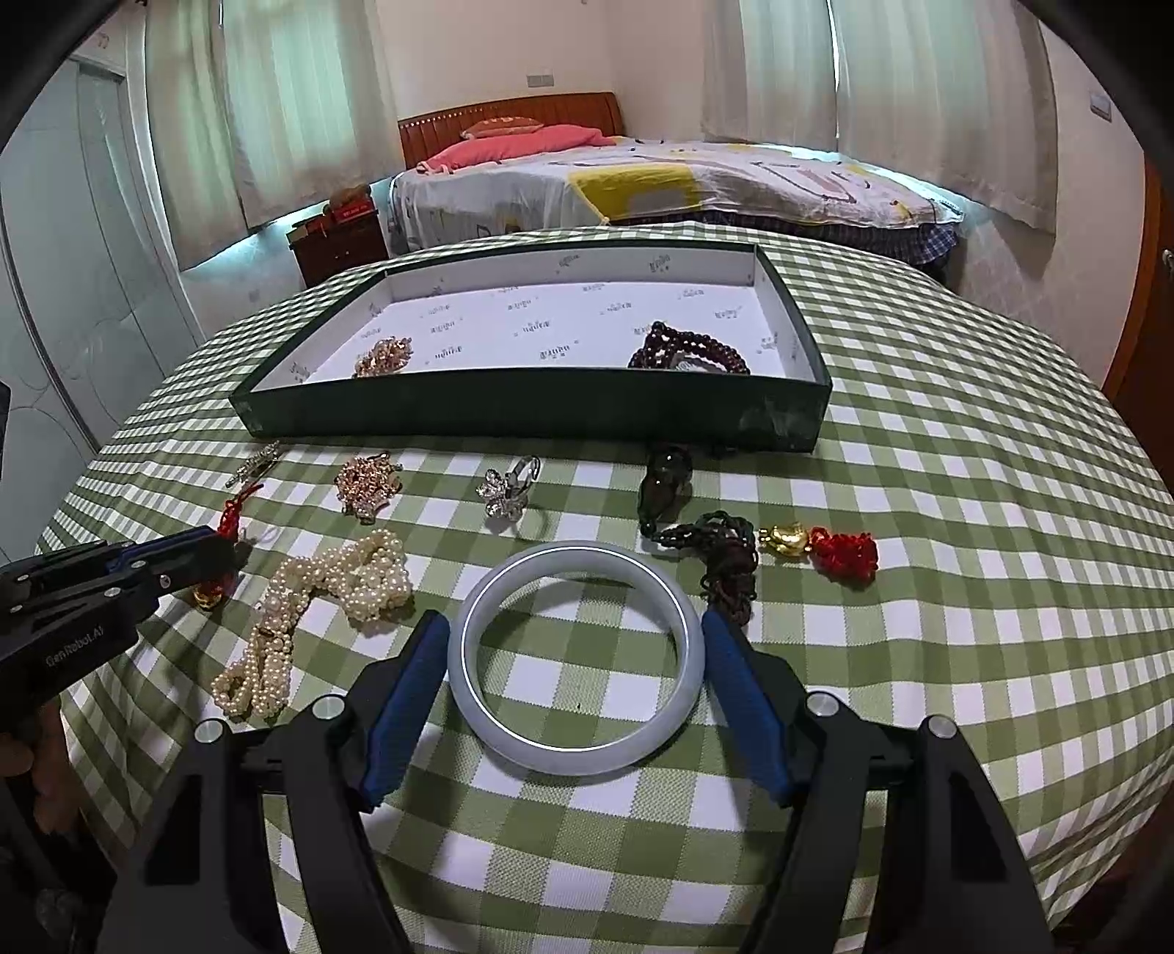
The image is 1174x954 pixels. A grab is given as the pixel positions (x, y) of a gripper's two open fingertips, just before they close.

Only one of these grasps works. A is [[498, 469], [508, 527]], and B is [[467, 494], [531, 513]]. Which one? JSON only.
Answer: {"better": "B", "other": "slips"}

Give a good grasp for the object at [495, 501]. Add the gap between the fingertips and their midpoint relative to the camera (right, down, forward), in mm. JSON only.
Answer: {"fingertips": [[475, 480], [533, 513]], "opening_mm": 32, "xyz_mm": [-26, -3, 169]}

